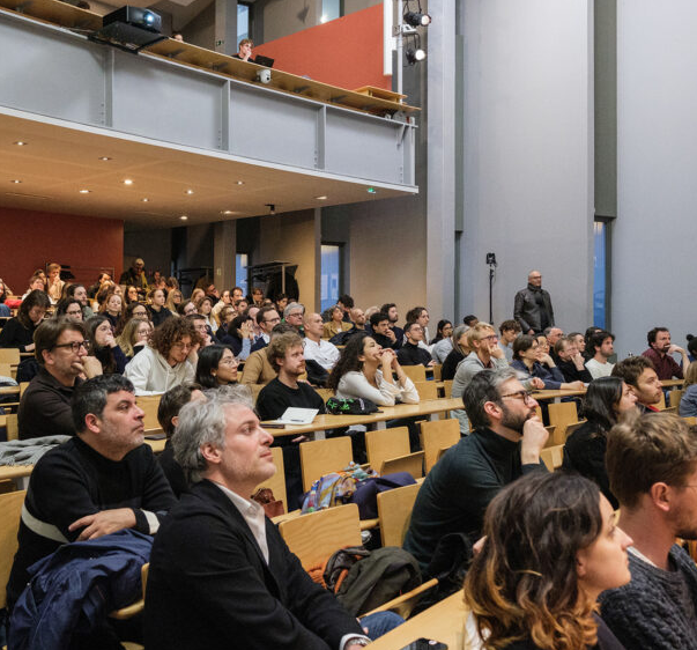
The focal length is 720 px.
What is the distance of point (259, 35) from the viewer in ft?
48.3

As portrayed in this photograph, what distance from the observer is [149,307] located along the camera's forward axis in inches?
317

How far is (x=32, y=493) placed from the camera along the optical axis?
2333 millimetres

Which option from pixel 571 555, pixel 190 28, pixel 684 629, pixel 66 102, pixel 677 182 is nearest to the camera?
pixel 571 555

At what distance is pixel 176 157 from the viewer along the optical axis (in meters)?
8.25

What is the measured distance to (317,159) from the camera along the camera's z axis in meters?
9.51

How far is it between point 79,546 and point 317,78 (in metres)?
11.0

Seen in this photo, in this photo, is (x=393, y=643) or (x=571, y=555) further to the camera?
(x=393, y=643)

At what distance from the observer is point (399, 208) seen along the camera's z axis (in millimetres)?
12583

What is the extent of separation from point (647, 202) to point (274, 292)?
21.3 ft

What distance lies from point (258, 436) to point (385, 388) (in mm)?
3036

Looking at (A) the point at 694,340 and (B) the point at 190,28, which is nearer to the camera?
(A) the point at 694,340

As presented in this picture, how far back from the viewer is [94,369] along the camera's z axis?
4.64 metres

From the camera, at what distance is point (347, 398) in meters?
4.67

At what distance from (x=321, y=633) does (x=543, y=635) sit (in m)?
0.85

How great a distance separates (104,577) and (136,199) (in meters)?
10.1

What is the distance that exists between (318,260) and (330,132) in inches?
143

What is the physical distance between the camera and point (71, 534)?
2298 millimetres

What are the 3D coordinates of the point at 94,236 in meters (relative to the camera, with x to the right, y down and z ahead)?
(-4.84, -1.68, 13.36)

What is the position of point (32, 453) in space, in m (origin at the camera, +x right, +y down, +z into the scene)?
(-1.36, 0.55, 3.05)

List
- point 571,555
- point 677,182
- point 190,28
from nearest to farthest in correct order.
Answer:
point 571,555 < point 677,182 < point 190,28

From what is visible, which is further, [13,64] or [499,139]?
[499,139]

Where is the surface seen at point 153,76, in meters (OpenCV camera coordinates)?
(-2.15, -2.73, 7.70)
